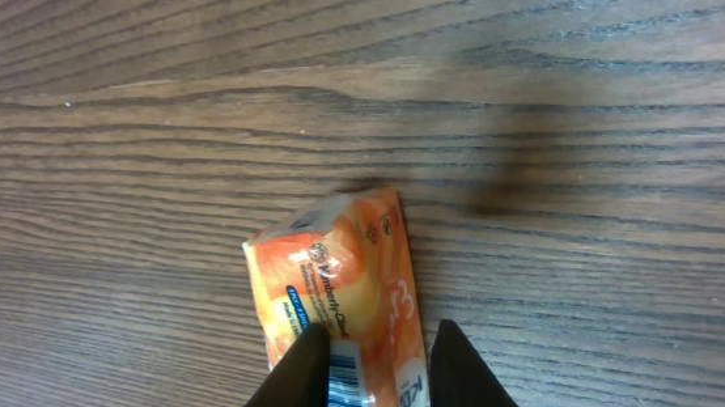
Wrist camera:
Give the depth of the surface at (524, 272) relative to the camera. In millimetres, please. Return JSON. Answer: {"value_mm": 125}
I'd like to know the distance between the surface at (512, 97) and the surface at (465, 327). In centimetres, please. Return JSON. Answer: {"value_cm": 7.2}
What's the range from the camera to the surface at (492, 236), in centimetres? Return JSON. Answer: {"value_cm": 12.7}
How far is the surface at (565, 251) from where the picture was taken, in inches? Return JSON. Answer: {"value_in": 4.7}
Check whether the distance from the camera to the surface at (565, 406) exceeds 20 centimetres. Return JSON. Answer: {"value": false}
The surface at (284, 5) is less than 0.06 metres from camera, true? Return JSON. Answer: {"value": false}
